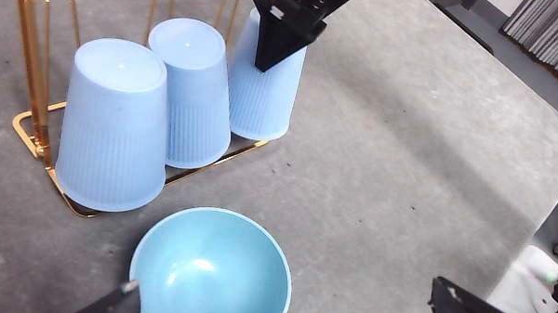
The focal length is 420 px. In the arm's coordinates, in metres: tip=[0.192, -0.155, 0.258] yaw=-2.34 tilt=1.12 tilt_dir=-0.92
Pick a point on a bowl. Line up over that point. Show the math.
Bowl: pixel (210, 269)
Going straight down, the gripper lands: below the picture
Error right in the picture ≈ -0.003 m
Error up in the picture ≈ 0.132 m
Picture right, in the arm's axes = (cos(yaw), sin(yaw)) = (cos(-2.34), sin(-2.34)) = (-0.696, -0.718)
Picture up, in the arm's axes = (-sin(yaw), cos(yaw)) = (0.718, -0.696)
Move = error right × picture right + error up × picture up = -0.003 × (-0.696, -0.718) + 0.132 × (0.718, -0.696) = (0.097, -0.090) m
New position = tip + move = (0.192, -0.155) + (0.097, -0.090) = (0.289, -0.245) m
Distance to move = √(0.097² + (-0.090)²) = 0.132 m
Lined up before the move (within 0.02 m)? 0.132 ≥ 0.02, so no
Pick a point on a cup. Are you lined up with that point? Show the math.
Cup: pixel (109, 167)
Going straight down, the gripper lands: below the picture
Error right in the picture ≈ -0.091 m
Error up in the picture ≈ 0.153 m
Picture right, in the arm's axes = (cos(yaw), sin(yaw)) = (cos(-2.34), sin(-2.34)) = (-0.696, -0.718)
Picture up, in the arm's axes = (-sin(yaw), cos(yaw)) = (0.718, -0.696)
Move = error right × picture right + error up × picture up = -0.091 × (-0.696, -0.718) + 0.153 × (0.718, -0.696) = (0.173, -0.041) m
New position = tip + move = (0.192, -0.155) + (0.173, -0.041) = (0.365, -0.196) m
Distance to move = √(0.173² + (-0.041)²) = 0.178 m
Lined up (within 0.02 m)? 0.178 ≥ 0.02, so no
